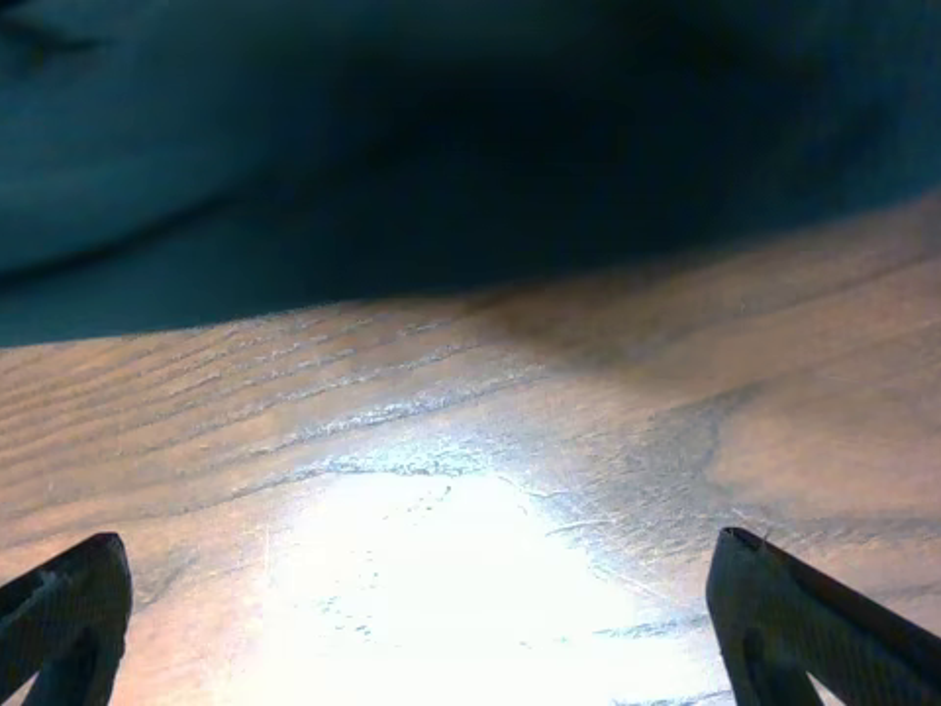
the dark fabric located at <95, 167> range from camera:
0.177 m
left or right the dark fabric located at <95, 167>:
left
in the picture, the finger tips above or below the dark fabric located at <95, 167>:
below
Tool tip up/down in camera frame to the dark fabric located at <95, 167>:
up
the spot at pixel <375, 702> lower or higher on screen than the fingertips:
lower
